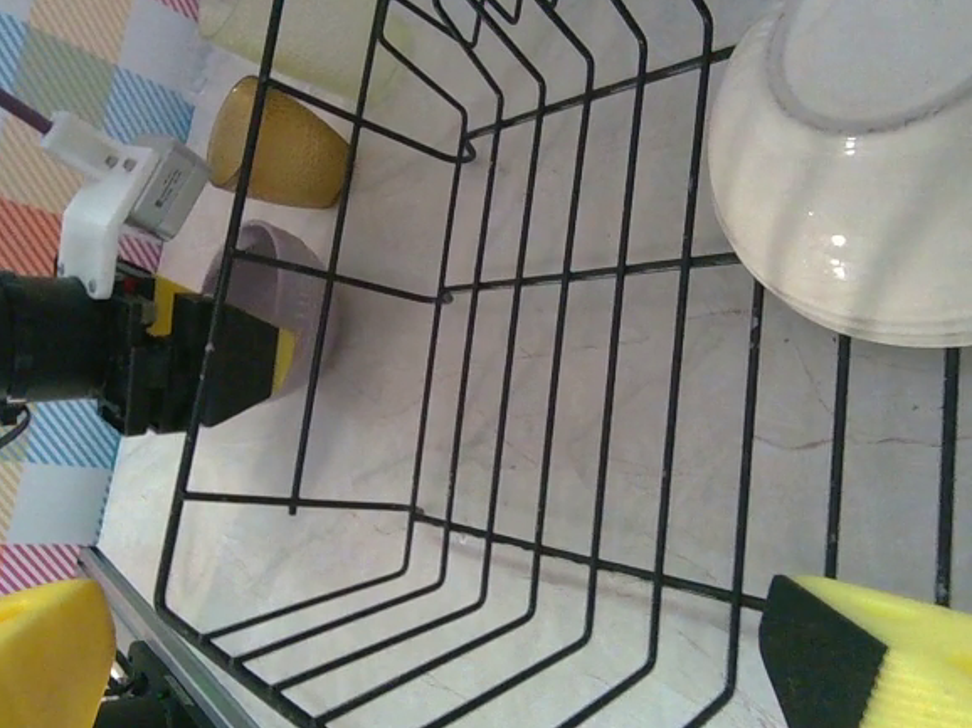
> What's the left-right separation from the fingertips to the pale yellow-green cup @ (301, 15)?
7.4cm left.
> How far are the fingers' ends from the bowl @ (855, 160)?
13.3cm.
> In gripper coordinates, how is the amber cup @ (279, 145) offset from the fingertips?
9.2cm left, 1.5cm up, 35.2cm forward.
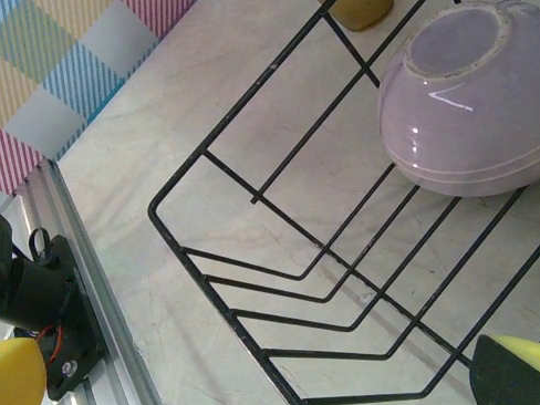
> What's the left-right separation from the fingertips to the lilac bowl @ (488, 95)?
11.0cm right.
